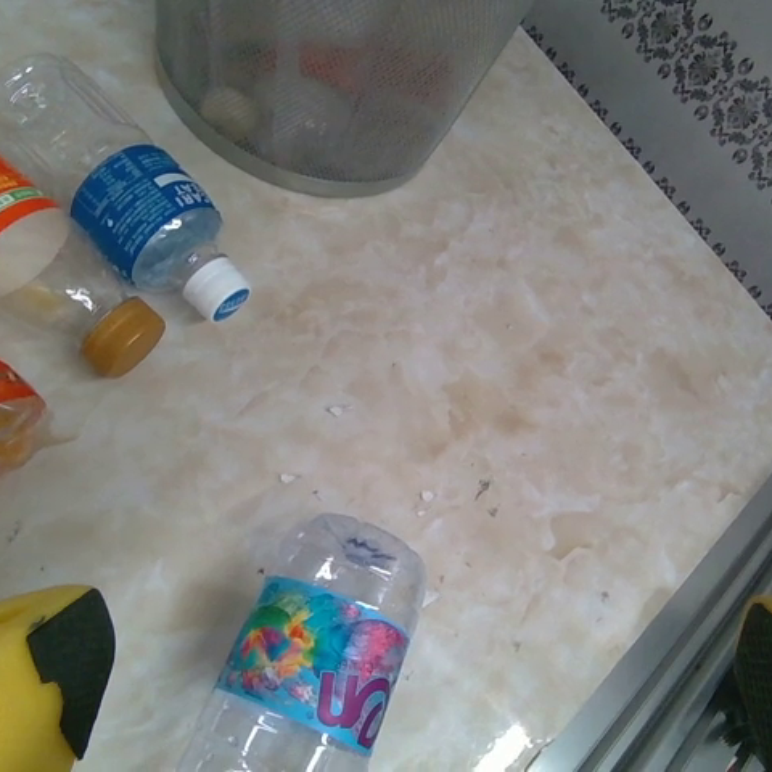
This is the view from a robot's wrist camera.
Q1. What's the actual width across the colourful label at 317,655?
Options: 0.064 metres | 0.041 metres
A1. 0.064 metres

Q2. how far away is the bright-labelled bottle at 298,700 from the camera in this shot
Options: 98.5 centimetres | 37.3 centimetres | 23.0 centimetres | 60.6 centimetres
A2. 23.0 centimetres

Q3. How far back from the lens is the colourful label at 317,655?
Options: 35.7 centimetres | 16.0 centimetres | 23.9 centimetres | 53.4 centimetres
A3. 23.9 centimetres

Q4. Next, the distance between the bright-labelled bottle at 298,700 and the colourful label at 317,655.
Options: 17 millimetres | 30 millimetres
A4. 17 millimetres

